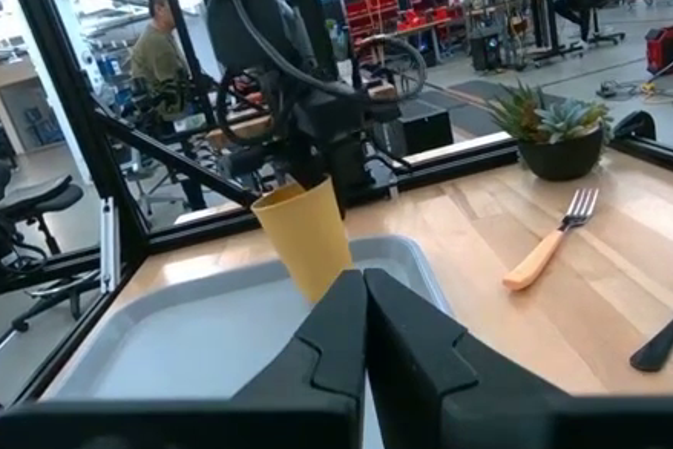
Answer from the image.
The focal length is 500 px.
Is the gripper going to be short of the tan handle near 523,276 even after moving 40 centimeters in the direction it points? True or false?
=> False.
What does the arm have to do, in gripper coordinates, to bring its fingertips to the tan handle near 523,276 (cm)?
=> 17.1 centimeters right, 16.1 centimeters down, 30.5 centimeters forward.
